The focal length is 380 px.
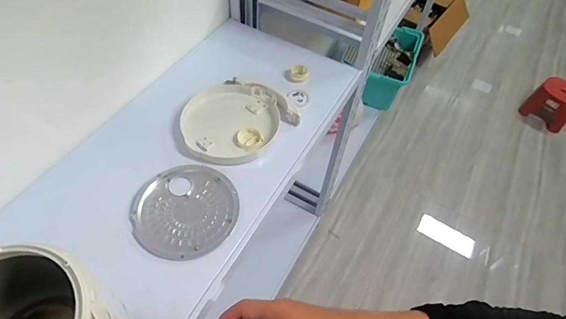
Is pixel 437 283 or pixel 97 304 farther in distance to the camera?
pixel 437 283

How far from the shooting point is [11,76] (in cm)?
68.8

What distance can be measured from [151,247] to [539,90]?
2.263 metres

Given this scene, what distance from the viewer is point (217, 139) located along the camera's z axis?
78.1 cm

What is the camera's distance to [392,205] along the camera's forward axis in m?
1.863

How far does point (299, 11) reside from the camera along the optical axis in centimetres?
108.6

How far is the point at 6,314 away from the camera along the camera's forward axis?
1.640 feet

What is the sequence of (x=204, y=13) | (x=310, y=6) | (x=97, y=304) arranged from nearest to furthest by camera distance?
1. (x=97, y=304)
2. (x=204, y=13)
3. (x=310, y=6)

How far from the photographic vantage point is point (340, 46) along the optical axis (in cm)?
105.2

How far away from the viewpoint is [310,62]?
950 millimetres

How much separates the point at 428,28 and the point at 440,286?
1682 mm

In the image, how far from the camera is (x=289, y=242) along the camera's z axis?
5.061ft

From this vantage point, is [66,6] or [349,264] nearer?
[66,6]

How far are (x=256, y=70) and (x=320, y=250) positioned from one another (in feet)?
3.149

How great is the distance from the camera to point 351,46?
3.281 ft

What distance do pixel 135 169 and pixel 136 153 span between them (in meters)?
0.035

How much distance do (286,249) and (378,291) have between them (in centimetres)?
42.8

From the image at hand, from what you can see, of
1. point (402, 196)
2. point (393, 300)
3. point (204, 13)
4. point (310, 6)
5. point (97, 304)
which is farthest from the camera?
point (402, 196)

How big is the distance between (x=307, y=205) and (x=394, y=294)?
20.20 inches

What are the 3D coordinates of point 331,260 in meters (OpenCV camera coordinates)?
(0.209, 0.438, 1.631)

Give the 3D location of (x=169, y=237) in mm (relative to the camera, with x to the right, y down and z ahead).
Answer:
(-198, 134, 653)

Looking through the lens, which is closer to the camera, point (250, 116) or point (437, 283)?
point (250, 116)

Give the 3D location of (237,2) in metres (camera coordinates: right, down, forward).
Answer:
(-0.124, -0.429, 1.030)
